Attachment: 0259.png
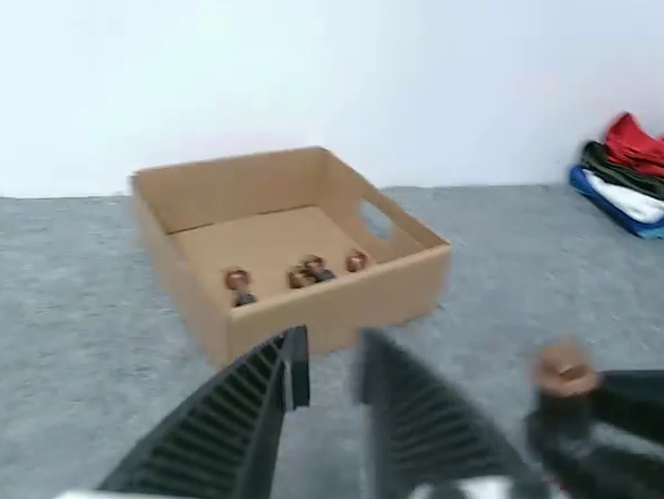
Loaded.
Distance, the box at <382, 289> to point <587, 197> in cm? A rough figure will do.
45 cm
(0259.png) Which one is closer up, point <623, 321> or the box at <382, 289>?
The box at <382, 289>
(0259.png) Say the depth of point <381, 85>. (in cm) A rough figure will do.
54 cm
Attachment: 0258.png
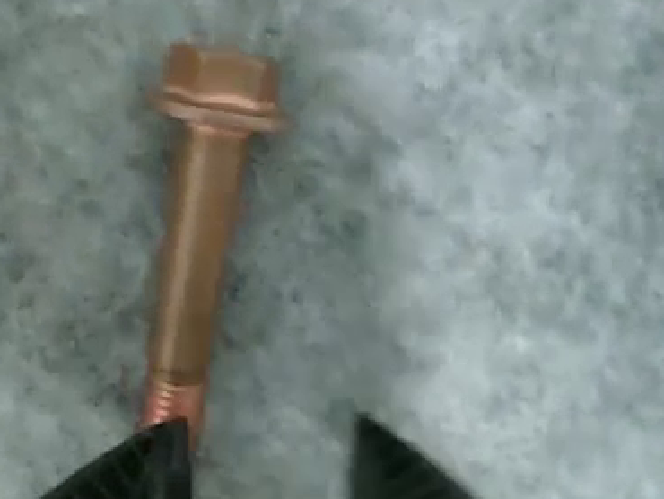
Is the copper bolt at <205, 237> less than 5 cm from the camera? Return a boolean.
False
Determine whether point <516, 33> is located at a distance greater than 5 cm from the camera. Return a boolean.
True
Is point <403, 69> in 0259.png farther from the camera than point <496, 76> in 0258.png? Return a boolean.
True
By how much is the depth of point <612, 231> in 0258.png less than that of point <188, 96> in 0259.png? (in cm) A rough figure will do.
35 cm
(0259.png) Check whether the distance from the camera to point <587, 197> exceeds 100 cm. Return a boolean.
False
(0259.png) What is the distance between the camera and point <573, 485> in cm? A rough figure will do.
15 cm
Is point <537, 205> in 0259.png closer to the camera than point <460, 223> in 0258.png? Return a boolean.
False
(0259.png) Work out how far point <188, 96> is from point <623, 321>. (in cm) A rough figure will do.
45 cm
